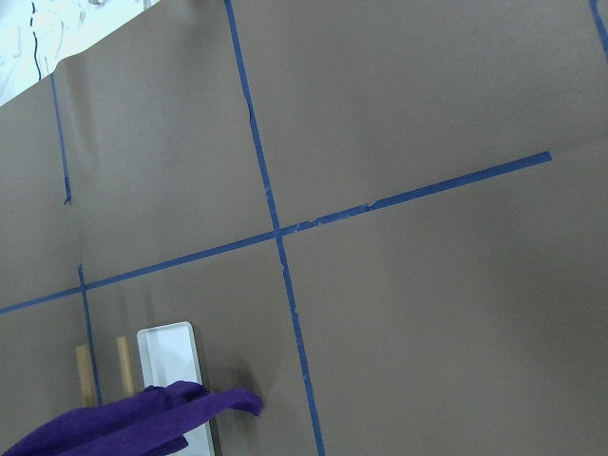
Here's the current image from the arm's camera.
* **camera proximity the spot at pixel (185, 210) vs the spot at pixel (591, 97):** spot at pixel (591, 97)
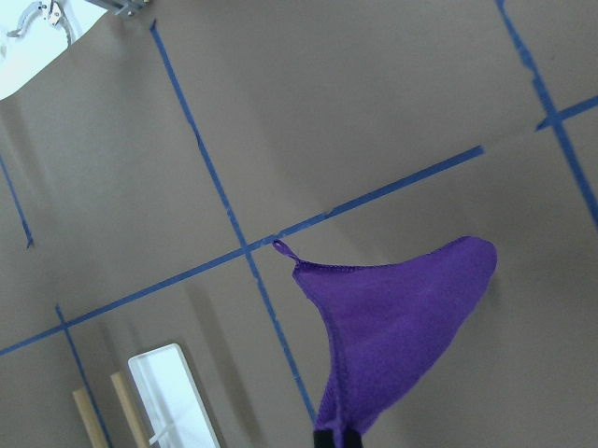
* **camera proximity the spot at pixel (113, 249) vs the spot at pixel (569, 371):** spot at pixel (569, 371)
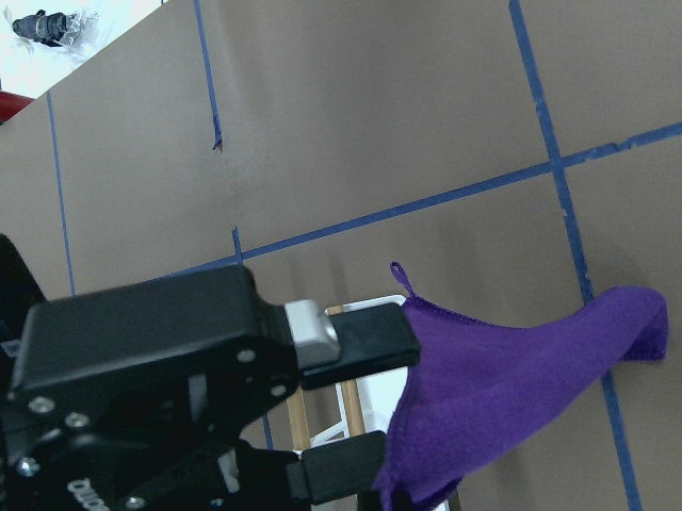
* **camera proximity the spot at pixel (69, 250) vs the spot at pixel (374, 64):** spot at pixel (374, 64)
